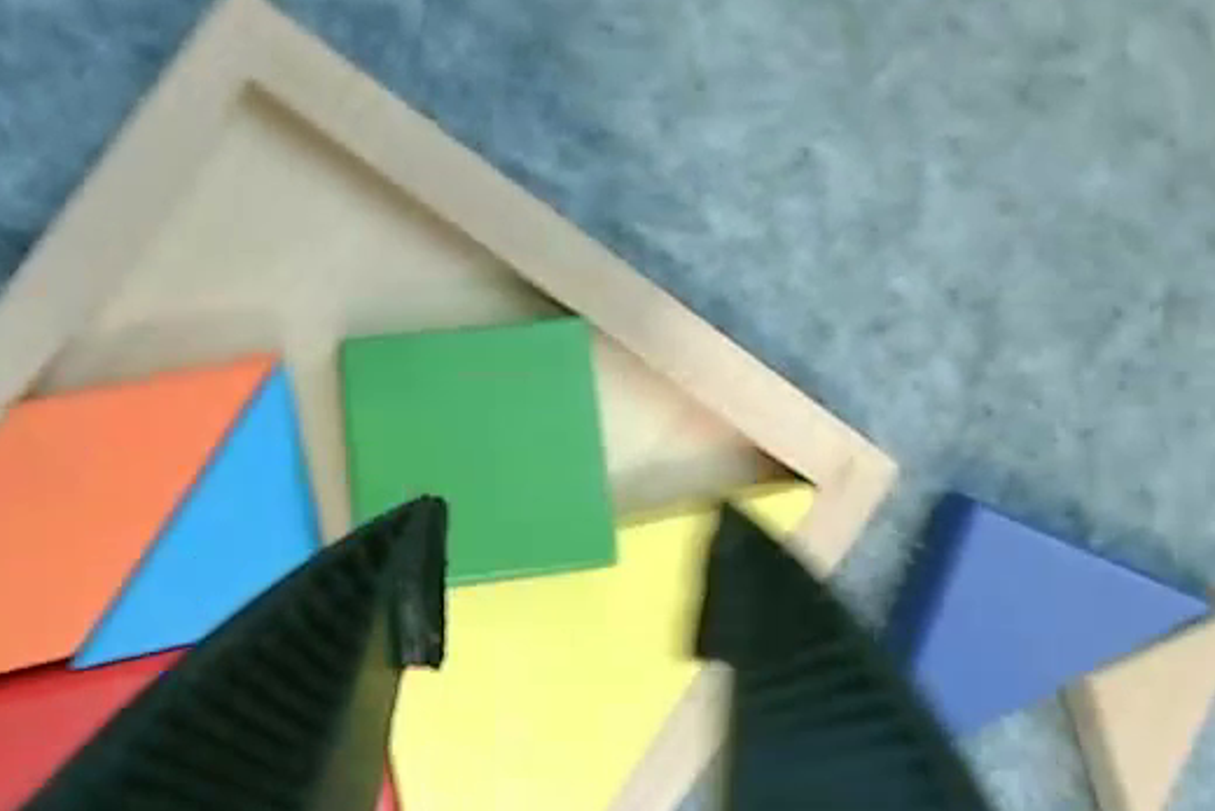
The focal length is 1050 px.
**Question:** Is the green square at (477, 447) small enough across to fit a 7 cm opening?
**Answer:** yes

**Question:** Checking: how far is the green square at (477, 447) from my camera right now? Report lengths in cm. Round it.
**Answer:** about 15 cm

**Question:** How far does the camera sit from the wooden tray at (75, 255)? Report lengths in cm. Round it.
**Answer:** about 14 cm

